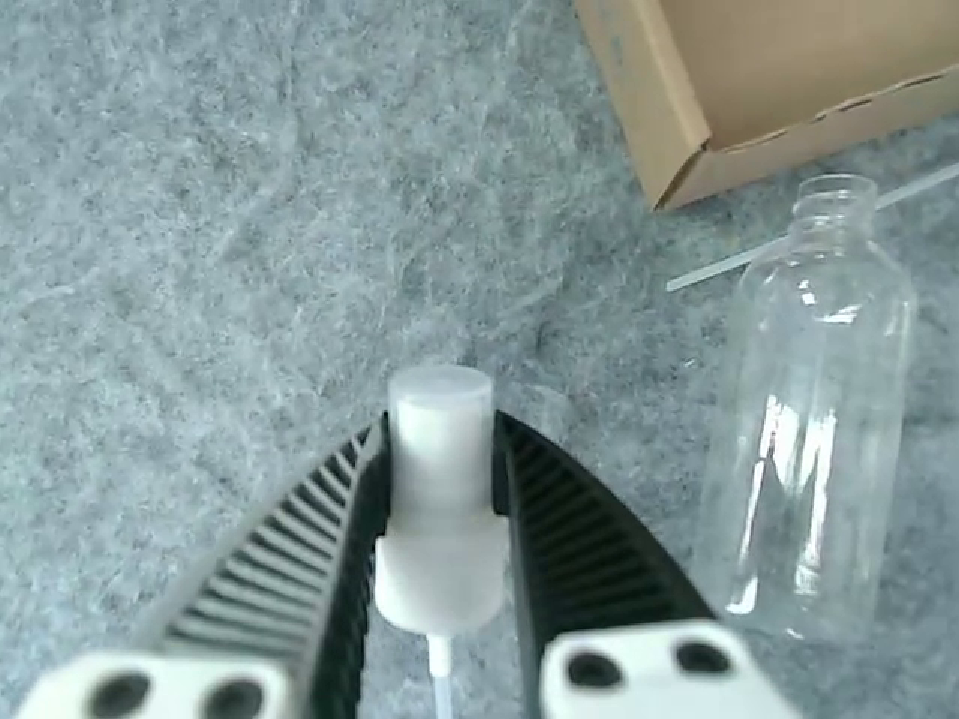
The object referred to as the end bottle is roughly 127 millimeters long.
